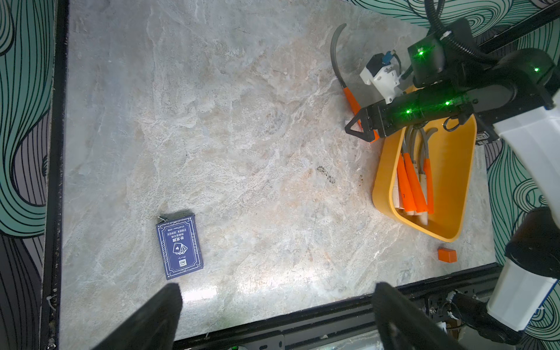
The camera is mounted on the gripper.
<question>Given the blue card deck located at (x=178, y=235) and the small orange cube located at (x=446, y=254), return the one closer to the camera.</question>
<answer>The blue card deck</answer>
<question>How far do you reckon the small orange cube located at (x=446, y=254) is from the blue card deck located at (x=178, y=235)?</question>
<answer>68.3 cm</answer>
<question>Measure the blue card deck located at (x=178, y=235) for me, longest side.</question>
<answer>8.9 cm</answer>
